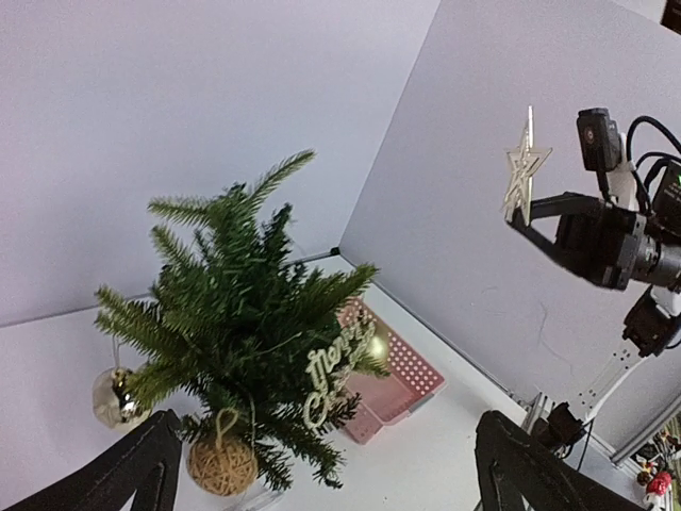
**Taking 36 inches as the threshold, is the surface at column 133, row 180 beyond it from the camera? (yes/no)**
No

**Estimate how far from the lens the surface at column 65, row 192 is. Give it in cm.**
I'd say 46.1 centimeters.

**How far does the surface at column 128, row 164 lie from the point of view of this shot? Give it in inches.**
Roughly 20.6 inches from the viewpoint.

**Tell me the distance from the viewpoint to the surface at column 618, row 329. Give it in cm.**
Its depth is about 65.1 centimeters.

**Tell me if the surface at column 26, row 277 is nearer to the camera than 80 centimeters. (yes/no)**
Yes

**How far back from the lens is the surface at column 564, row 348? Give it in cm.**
That's 74.6 centimeters.

